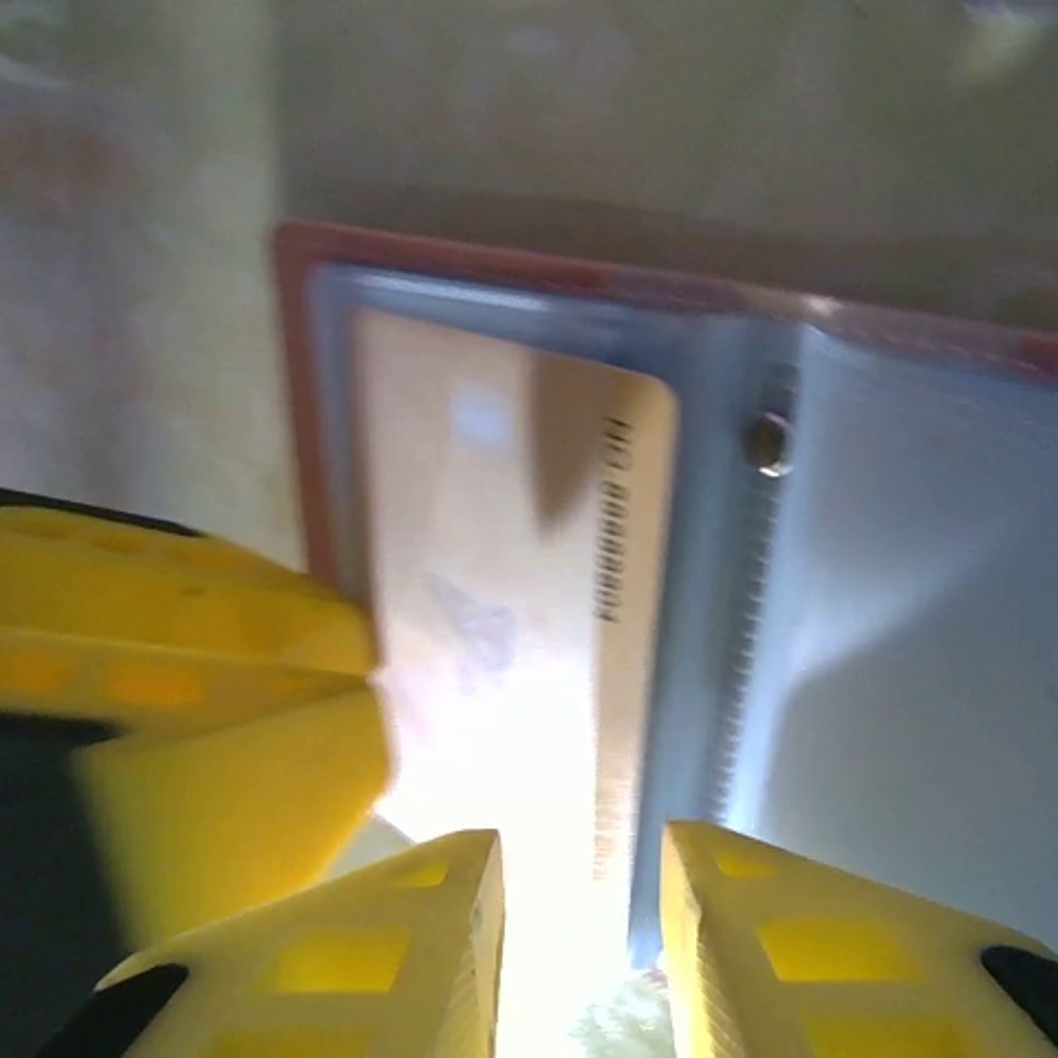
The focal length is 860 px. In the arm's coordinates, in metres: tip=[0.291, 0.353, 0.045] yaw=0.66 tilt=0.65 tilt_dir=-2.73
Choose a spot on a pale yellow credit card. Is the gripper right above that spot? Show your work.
Pale yellow credit card: at (519, 461)
Spot straight below the gripper: (682, 774)
Offset right in the picture ≈ -0.021 m
Offset up in the picture ≈ 0.039 m
Picture right, in the arm's axes = (cos(yaw), sin(yaw)) = (cos(0.66), sin(0.66)) = (0.790, 0.613)
Picture up, in the arm's axes = (-sin(yaw), cos(yaw)) = (-0.613, 0.790)
Move = offset right · picture right + offset up · picture up = -0.021 · (0.790, 0.613) + 0.039 · (-0.613, 0.790) = (-0.040, 0.018) m
New position = tip + move = (0.291, 0.353) + (-0.040, 0.018) = (0.251, 0.371) m
Length of the move = √((-0.040)² + 0.018²) = 0.044 m
Lined up (within 0.02 m)? 0.044 ≥ 0.02, so no
